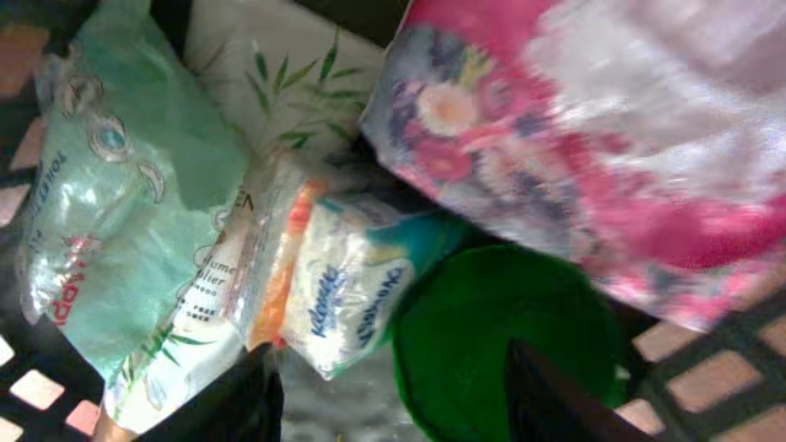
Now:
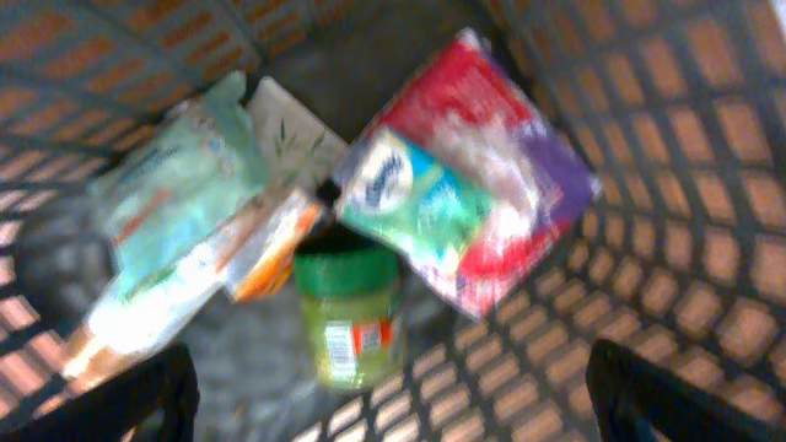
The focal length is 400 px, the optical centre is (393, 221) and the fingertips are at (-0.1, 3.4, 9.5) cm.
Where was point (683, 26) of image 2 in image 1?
out of view
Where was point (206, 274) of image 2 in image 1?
[219, 322]
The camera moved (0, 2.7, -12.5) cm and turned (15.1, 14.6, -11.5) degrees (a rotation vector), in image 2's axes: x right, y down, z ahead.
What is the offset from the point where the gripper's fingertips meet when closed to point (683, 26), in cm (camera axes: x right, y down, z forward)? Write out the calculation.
In image 1: out of view, so can't triangulate
Depth: about 15.8 cm
Right of the camera: about 11.6 cm
Down from the camera: about -7.8 cm
From the fingertips = (right, down, depth) - fingertips = (11.6, -7.8, 15.8) - (-0.1, 3.4, 9.5) = (11.7, -11.2, 6.3) cm
Would the fingertips close on that exact spot? no
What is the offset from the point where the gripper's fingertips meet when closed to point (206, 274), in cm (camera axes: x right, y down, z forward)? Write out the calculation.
In image 1: (219, 322)
Lens distortion: small
Corrected for the turn = (219, 322) rotated by (-15.1, -14.6, 11.5) degrees = (14, 414)
Disparity in x = 14 - 206 = -192 px
Pixels from centre = 14 - 393 = -379 px
Depth = (focal length * move right - pixels from centre * move ahead) / disparity = (400 * 0 - (-379) * (-12.5)) / (-192) = (0 - 4737.5) / (-192) = -4737.5 / (-192) = 24.7 cm
Right of the camera = (x - centre x) * depth / focal length = (206 - 393) * 24.7 / 400 = -11.5 cm
Down from the camera = (y - centre y) * depth / focal length = (274 - 221) * 24.7 / 400 = 3.3 cm
From the fingertips = (right, down, depth) - fingertips = (-11.5, 3.3, 24.7) - (-0.1, 3.4, 9.5) = (-11.4, -0.1, 15.2) cm
Would the fingertips close on that exact spot? no
